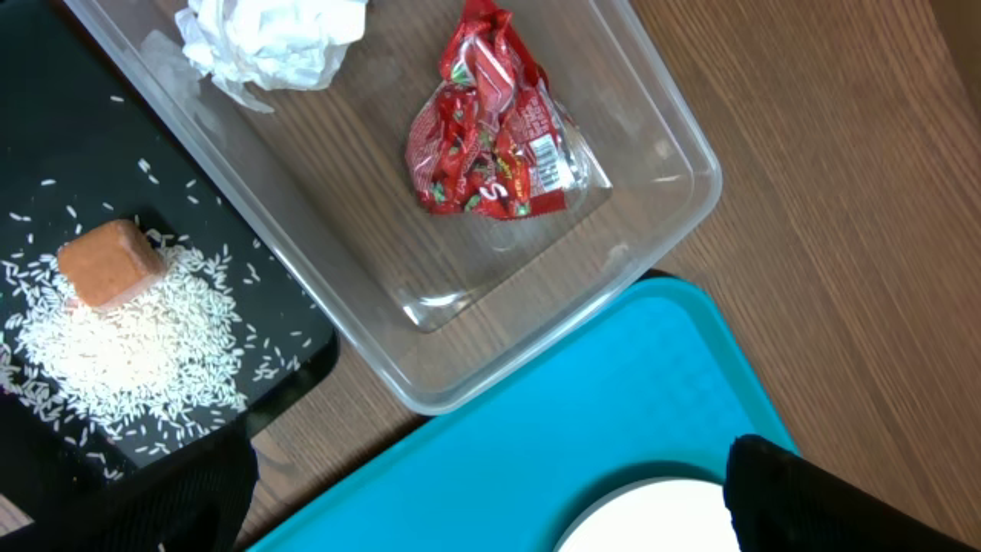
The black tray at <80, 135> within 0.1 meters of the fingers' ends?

no

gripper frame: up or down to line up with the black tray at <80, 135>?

up

